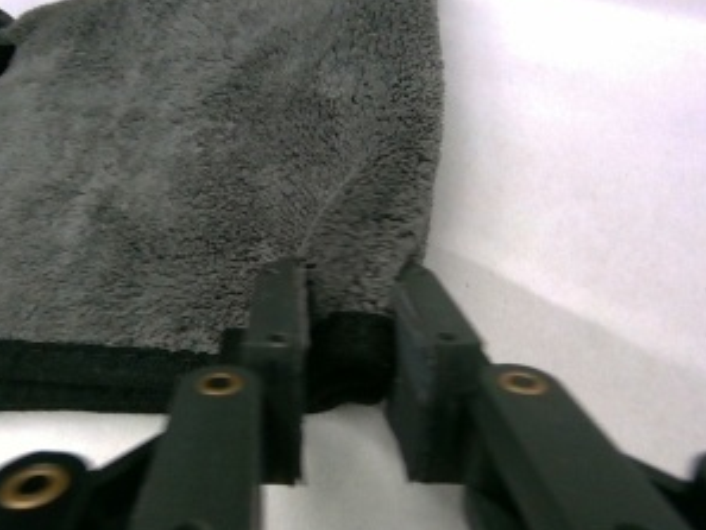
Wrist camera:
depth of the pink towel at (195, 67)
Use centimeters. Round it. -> Can't see any pink towel.
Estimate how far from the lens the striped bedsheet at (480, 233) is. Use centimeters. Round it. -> Not found.
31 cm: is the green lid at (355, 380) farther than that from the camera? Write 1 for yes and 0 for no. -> Not in view.
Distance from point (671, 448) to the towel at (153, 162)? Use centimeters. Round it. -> 13 cm.
